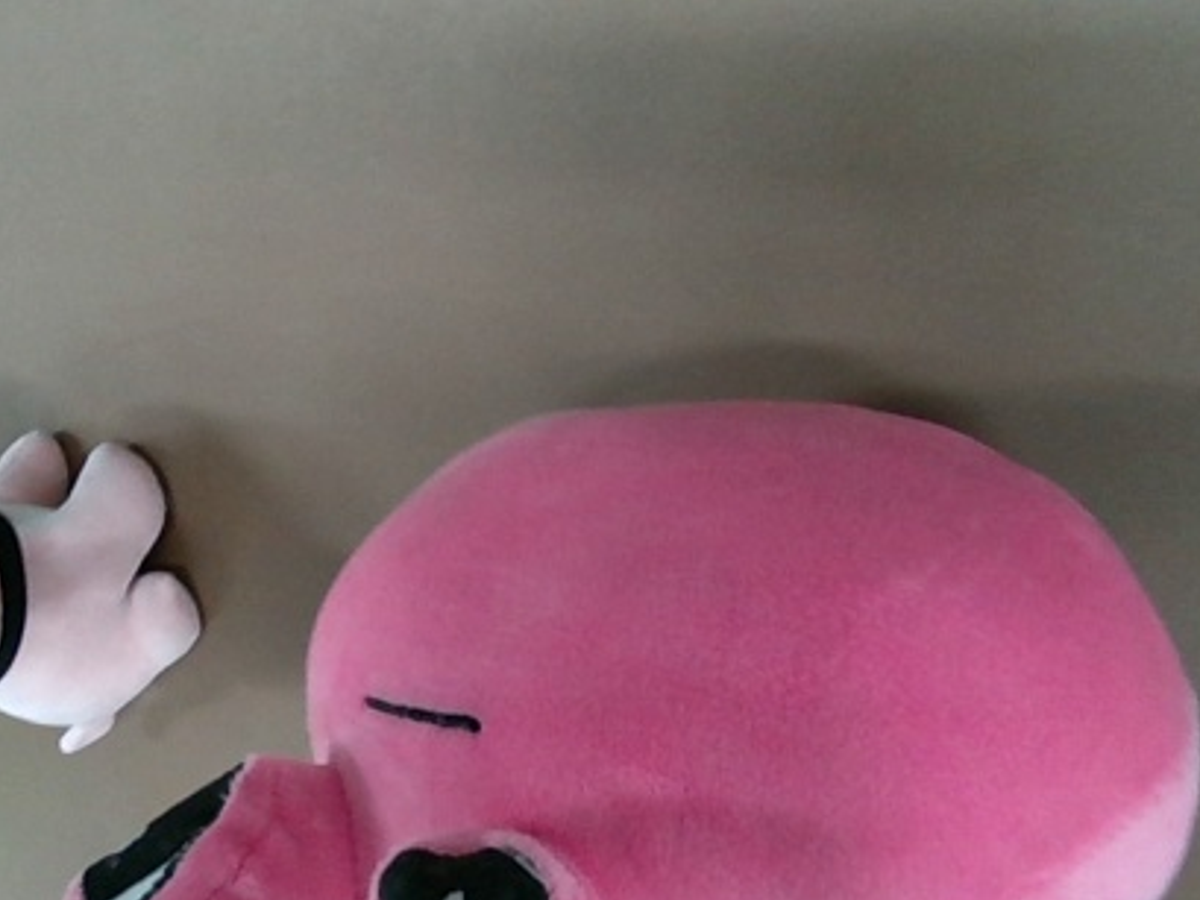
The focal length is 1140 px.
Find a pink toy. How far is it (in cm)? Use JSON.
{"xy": [814, 707], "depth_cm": 18.7}
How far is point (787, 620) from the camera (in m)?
0.194
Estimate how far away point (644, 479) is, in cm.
22.3
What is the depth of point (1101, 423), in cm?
28.8
